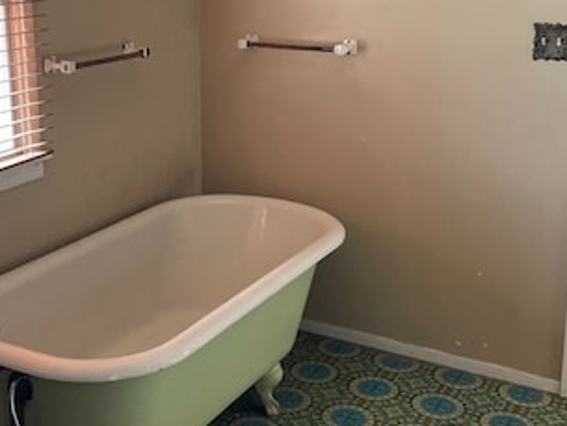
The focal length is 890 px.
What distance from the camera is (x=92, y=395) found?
7.06 ft

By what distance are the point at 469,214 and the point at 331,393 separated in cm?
80

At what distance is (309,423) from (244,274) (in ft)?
2.16

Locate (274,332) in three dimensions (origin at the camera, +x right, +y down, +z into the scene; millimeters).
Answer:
(-33, 379, 2866)

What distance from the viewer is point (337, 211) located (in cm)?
348

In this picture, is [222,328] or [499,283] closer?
[222,328]

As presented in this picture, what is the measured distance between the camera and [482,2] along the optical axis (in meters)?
3.00

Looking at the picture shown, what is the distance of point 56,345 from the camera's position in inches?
110

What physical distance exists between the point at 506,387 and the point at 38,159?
1.83 metres

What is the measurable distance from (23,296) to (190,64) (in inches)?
51.0

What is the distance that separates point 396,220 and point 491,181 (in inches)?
15.2

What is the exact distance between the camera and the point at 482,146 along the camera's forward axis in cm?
314

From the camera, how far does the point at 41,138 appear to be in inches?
109

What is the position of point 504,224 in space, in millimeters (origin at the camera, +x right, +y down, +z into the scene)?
(760, 36, 3178)

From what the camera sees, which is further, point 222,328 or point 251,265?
point 251,265

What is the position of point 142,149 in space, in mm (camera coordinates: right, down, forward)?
(-536, -239, 3316)

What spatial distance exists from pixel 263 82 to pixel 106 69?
26.9 inches

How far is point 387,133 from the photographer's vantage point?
328 cm

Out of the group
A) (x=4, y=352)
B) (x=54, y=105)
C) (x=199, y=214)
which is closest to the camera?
(x=4, y=352)

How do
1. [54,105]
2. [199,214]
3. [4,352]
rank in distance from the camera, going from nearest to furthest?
[4,352] → [54,105] → [199,214]

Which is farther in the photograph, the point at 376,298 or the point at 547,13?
the point at 376,298

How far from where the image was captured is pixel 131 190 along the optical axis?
3.29 meters

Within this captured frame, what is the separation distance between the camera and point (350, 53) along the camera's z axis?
3243mm
